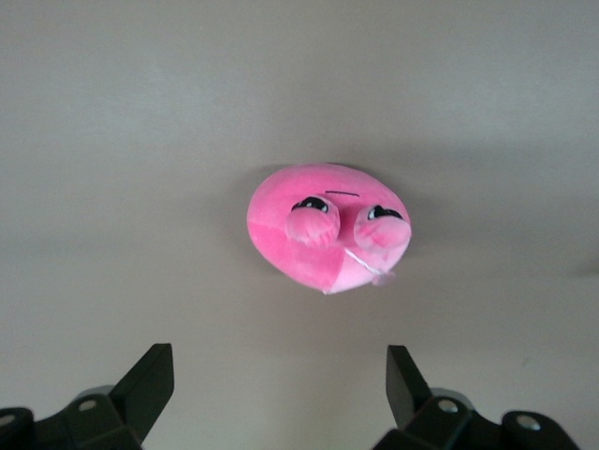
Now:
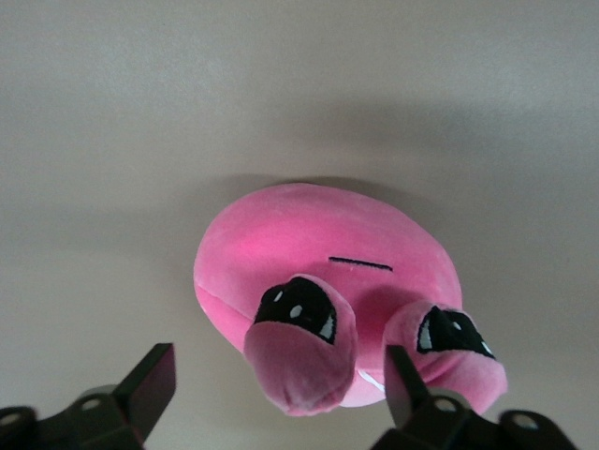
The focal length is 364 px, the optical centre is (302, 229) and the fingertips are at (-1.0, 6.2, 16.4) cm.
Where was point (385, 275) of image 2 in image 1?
[355, 198]
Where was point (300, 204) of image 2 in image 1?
[308, 168]
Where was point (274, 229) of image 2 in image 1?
[295, 181]
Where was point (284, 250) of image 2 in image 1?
[301, 190]
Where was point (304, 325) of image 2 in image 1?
[313, 207]
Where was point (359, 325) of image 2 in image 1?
[342, 220]
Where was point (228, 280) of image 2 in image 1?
[271, 212]
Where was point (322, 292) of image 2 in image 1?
[321, 200]
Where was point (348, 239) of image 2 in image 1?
[335, 182]
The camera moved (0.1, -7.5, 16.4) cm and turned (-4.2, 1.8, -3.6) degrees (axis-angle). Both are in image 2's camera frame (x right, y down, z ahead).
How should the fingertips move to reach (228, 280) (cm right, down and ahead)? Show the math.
Match in image 1: (271, 212)
Lens distortion: small
With the camera's turn undone = (271, 212) rotated by (4.2, -1.8, 3.6) degrees = (261, 183)
Parallax in y = 183 - 280 = -97 px
Pixels from centre = 183 - 229 = -46 px
Depth = (focal length × move down - pixels from centre × move ahead) / parallax = (364 × (-7.5) - (-46) × 16.4) / (-97) = (-2730 - (-754.4)) / (-97) = -1975.6 / (-97) = 20.4 cm
Right of the camera = (x - centre x) × depth / focal length = (228 - 302) × 20.4 / 364 = -4.1 cm
Down from the camera = (y - centre y) × depth / focal length = (280 - 229) × 20.4 / 364 = 2.9 cm
Offset = (right, down, depth) - fingertips = (-4.1, 2.9, 20.4) - (-1.0, 6.2, 16.4) = (-3.1, -3.3, 4.0) cm
Between the fingers? no
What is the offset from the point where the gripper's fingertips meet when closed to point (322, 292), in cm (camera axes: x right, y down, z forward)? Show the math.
Match in image 1: (321, 200)
Lens distortion: small
With the camera's turn undone = (321, 200) rotated by (4.2, -1.8, 3.6) degrees = (312, 174)
Parallax in y = 174 - 292 = -118 px
Pixels from centre = 174 - 229 = -55 px
Depth = (focal length × move down - pixels from centre × move ahead) / parallax = (364 × (-7.5) - (-55) × 16.4) / (-118) = (-2730 - (-902)) / (-118) = -1828 / (-118) = 15.5 cm
Right of the camera = (x - centre x) × depth / focal length = (322 - 302) × 15.5 / 364 = 0.9 cm
Down from the camera = (y - centre y) × depth / focal length = (292 - 229) × 15.5 / 364 = 2.7 cm
Offset = (right, down, depth) - fingertips = (0.9, 2.7, 15.5) - (-1.0, 6.2, 16.4) = (1.9, -3.5, -0.9) cm
Between the fingers? no
